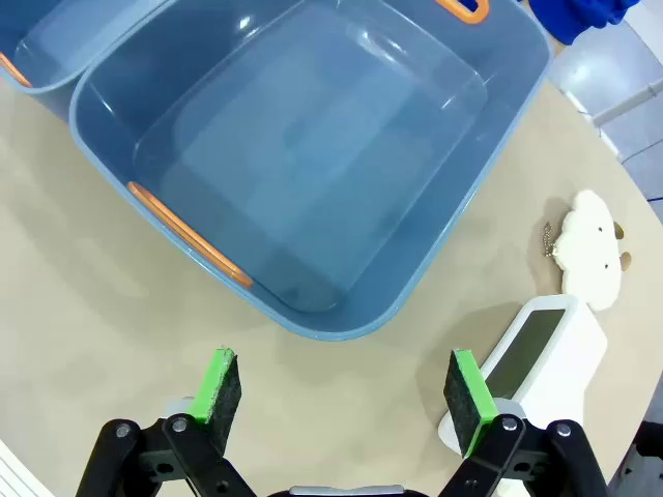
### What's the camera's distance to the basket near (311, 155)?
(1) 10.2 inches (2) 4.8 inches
1

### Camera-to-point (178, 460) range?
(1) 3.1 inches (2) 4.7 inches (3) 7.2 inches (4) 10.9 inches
1

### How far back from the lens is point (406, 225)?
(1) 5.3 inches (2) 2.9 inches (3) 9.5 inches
3

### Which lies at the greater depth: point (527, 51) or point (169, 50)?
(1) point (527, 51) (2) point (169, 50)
1

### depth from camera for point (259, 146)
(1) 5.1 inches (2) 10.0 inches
2

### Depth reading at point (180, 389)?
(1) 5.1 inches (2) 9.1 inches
2

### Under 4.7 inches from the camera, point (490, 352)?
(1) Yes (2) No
2

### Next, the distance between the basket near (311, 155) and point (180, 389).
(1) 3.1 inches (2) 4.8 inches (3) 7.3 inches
3

